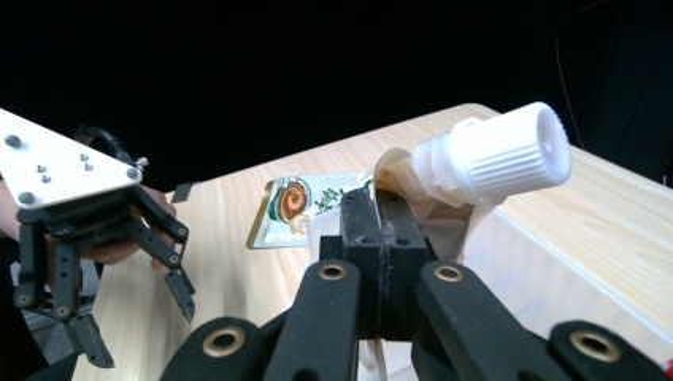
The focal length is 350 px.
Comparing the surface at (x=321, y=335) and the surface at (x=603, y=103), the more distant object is the surface at (x=603, y=103).
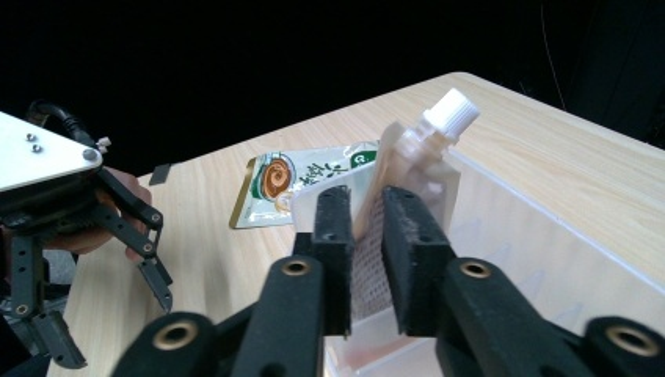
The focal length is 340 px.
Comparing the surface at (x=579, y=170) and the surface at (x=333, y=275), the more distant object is the surface at (x=579, y=170).
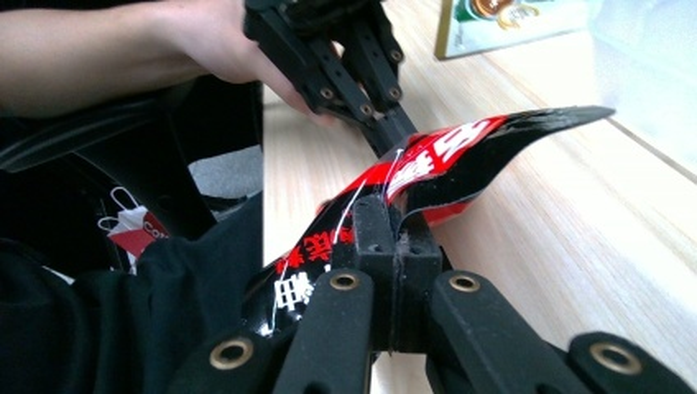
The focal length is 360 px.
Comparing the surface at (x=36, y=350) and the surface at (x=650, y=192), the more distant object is the surface at (x=36, y=350).
